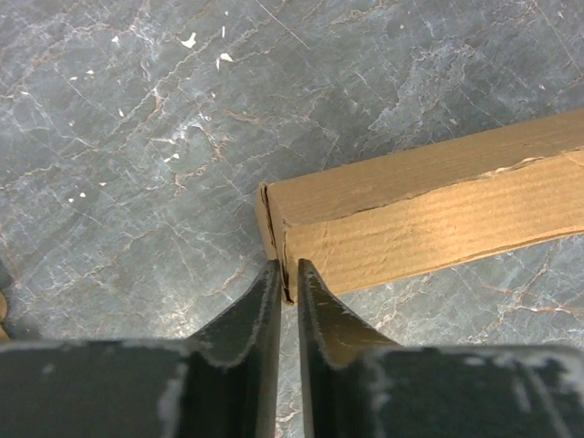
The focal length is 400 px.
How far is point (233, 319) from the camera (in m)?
0.090
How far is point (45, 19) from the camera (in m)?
0.244
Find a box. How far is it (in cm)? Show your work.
Pixel: (393, 216)
Edges: (460, 138), (488, 255)
Span in pixels = √((488 - 460)² + (255 - 138)²) = 120 px
True span ≈ 5.3 cm
Depth = focal length × true span / span in pixels = 400 × 5.3 / 120 = 17.7 cm
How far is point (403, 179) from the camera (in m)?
0.153
